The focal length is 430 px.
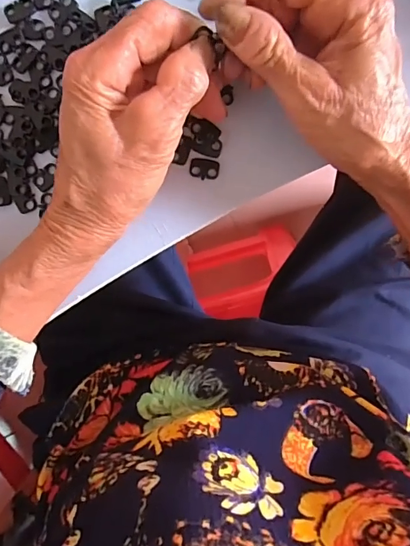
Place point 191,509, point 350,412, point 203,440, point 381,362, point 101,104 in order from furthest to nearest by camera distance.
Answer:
point 381,362 → point 350,412 → point 203,440 → point 191,509 → point 101,104

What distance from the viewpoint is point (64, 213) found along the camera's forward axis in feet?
0.69

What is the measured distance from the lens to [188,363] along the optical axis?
341 mm

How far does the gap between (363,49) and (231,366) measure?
0.23 metres

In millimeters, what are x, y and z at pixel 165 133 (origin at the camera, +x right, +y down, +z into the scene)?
(-18, -64, 192)

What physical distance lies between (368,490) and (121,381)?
0.20 meters

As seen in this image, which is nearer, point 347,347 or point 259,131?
point 259,131

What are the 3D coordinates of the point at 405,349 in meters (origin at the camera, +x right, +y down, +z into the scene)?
(0.196, 0.074, 0.419)

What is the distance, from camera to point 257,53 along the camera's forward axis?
0.19 metres

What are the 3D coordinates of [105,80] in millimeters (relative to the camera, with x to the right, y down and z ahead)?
(-45, -86, 187)

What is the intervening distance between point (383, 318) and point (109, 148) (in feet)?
1.11

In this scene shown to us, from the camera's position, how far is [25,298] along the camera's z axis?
0.23 m

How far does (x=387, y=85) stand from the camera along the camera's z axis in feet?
0.64

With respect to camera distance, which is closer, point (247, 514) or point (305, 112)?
point (305, 112)

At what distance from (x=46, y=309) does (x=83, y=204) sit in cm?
7.3

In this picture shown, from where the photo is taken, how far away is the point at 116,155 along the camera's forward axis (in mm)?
192

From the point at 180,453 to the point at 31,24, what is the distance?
27.5 centimetres

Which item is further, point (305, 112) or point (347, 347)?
point (347, 347)

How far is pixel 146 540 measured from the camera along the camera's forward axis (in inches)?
8.38

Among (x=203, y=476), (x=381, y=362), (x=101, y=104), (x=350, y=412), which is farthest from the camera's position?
(x=381, y=362)

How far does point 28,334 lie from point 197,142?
153 mm

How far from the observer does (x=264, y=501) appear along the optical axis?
23.7 cm

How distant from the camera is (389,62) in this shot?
0.19m
